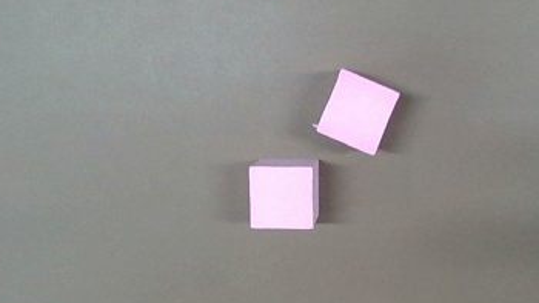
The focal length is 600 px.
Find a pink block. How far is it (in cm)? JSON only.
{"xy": [361, 105], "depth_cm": 54.6}
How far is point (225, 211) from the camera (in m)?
0.626
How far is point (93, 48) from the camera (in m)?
0.612
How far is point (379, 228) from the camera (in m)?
0.622
